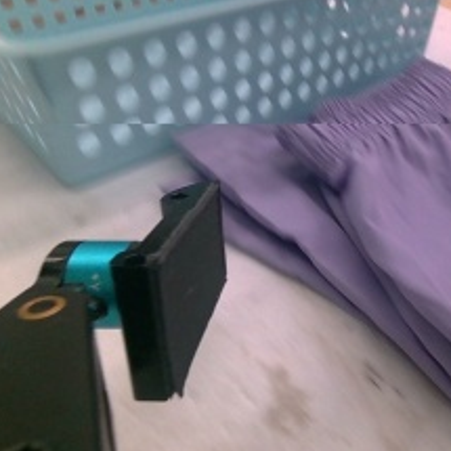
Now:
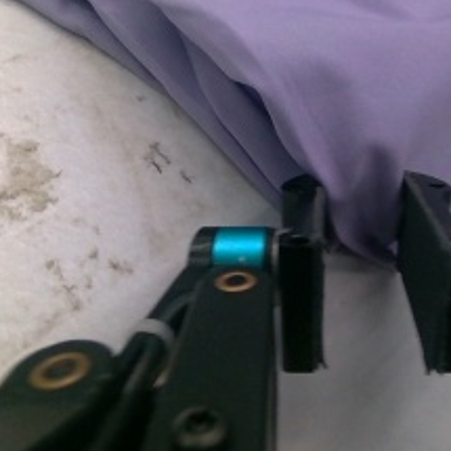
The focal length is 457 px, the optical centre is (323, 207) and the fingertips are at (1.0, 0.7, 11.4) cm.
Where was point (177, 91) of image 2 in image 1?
[375, 314]
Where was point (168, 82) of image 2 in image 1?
[368, 308]
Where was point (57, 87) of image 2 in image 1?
[288, 319]
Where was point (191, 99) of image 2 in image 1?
[388, 321]
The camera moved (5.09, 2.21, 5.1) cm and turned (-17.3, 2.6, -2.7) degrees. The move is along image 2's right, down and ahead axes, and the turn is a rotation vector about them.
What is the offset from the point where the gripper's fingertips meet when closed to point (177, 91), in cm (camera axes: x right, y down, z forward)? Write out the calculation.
Same point in image 1: (375, 314)
Lens distortion: small
Without the rotation = (375, 314) rotated by (17.3, -2.6, 2.7) degrees = (351, 176)
Shift in x = 351 − 177 = 174 px
Pixels from centre = 351 − 323 = 28 px
Depth = (focal length × move right − pixels from centre × move ahead) / shift = (457 × 5.09 − 28 × 5.1) / 174 = (2326.13 − 142.8) / 174 = 2183.33 / 174 = 12.5 cm
Right of the camera = (x − centre x) × depth / focal length = (177 − 323) × 12.5 / 457 = -4.0 cm
Down from the camera = (y − centre y) × depth / focal length = (91 − 207) × 12.5 / 457 = -3.2 cm
Offset = (right, down, depth) − fingertips = (-4.0, -3.2, 12.5) − (1.0, 0.7, 11.4) = (-5.0, -3.9, 1.1) cm
If I closed now, would that point be between the fingertips? no
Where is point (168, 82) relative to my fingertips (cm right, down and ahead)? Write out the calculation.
Same point in image 1: (368, 308)
Lens distortion: small
Without the rotation = (368, 308) rotated by (17.3, -2.6, 2.7) degrees = (345, 170)
Shift in x = 345 − 168 = 177 px
Pixels from centre = 345 − 323 = 22 px
Depth = (focal length × move right − pixels from centre × move ahead) / shift = (457 × 5.09 − 22 × 5.1) / 177 = (2326.13 − 112.2) / 177 = 2213.93 / 177 = 12.5 cm
Right of the camera = (x − centre x) × depth / focal length = (168 − 323) × 12.5 / 457 = -4.2 cm
Down from the camera = (y − centre y) × depth / focal length = (82 − 207) × 12.5 / 457 = -3.4 cm
Offset = (right, down, depth) − fingertips = (-4.2, -3.4, 12.5) − (1.0, 0.7, 11.4) = (-5.2, -4.1, 1.1) cm
If I closed now, would that point be between the fingertips? no
